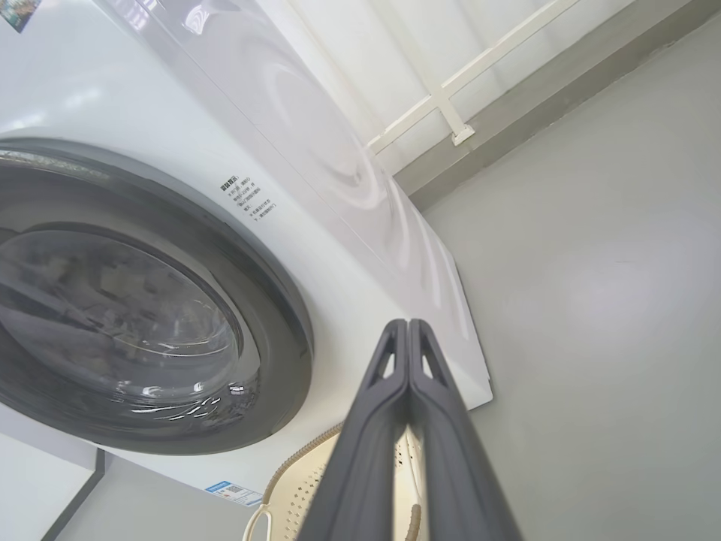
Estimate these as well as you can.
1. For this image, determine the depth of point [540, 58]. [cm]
about 106.6 centimetres
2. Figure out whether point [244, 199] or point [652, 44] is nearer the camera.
point [244, 199]
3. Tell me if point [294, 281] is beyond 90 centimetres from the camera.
no
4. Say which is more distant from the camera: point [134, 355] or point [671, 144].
point [671, 144]
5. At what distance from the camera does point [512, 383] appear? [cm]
about 55.4 centimetres
